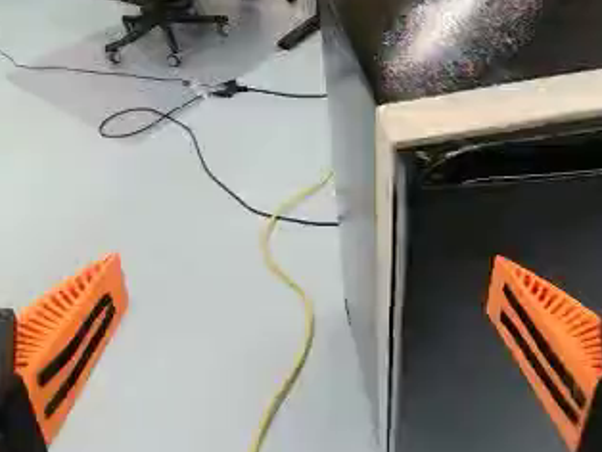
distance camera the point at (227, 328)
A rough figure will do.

1.14 m

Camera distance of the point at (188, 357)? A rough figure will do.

1.10 m

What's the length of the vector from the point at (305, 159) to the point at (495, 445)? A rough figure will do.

1.01 m

